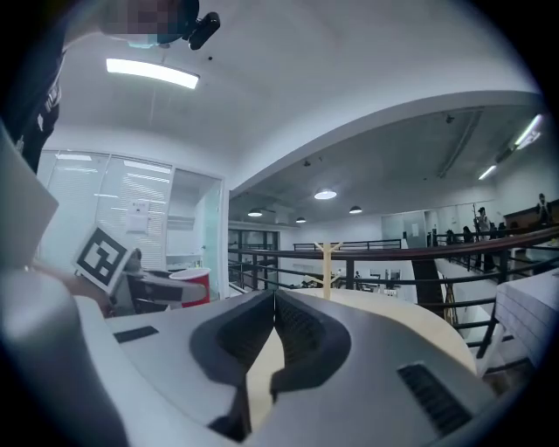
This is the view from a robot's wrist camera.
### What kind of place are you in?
You are indoors in an office-like space with white walls, glass partitions and a railing overlooking a lower area.

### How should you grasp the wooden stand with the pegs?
Close your jaws gently around its upright post and avoid knocking the pegs so that it doesn't tip over.

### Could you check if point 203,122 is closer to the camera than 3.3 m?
yes

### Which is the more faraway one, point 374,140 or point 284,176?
point 284,176

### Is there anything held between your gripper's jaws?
No, your gripper doesn't appear to be holding anything.

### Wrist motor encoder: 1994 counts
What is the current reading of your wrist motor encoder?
1994 counts

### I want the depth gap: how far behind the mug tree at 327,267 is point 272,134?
around 1.26 m

